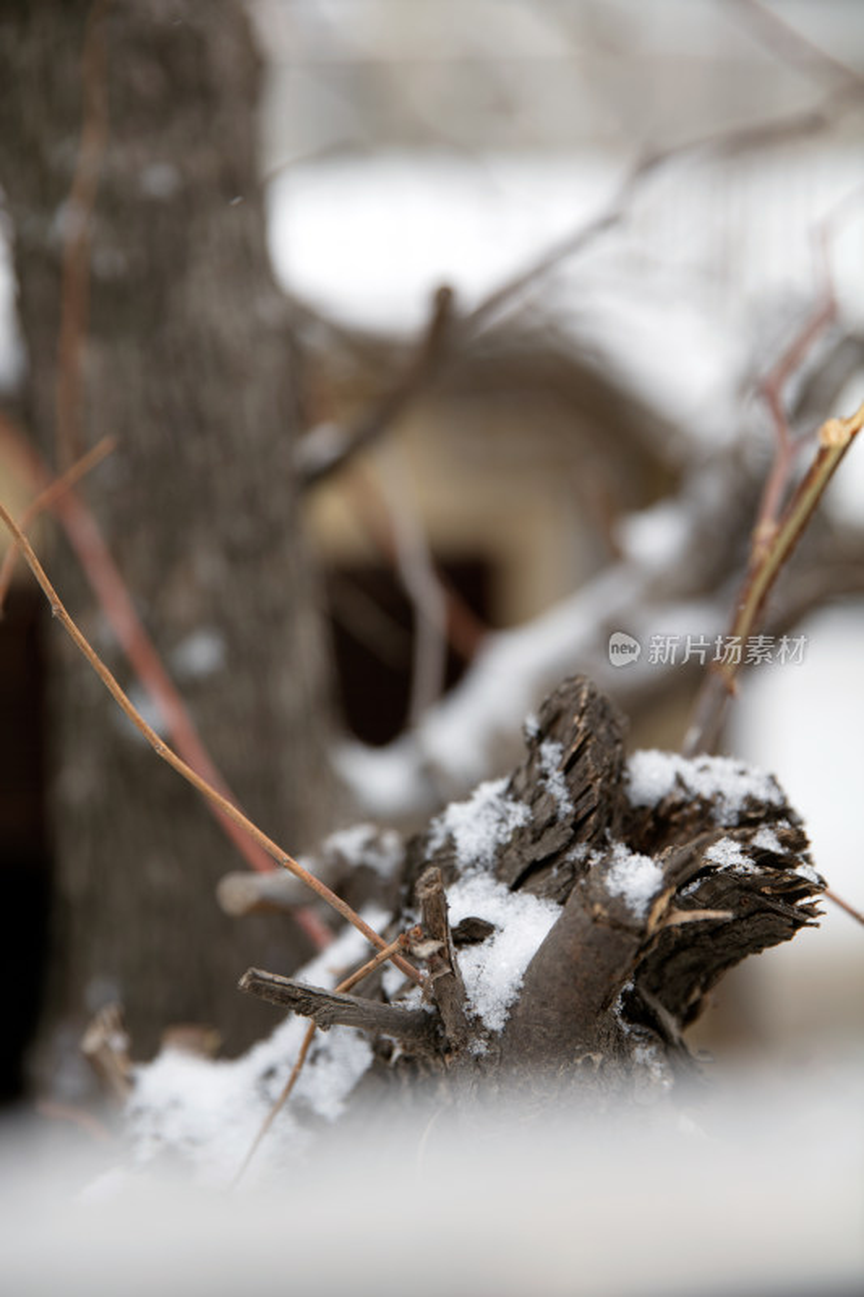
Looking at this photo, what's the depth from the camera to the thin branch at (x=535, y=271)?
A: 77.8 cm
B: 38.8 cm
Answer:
A
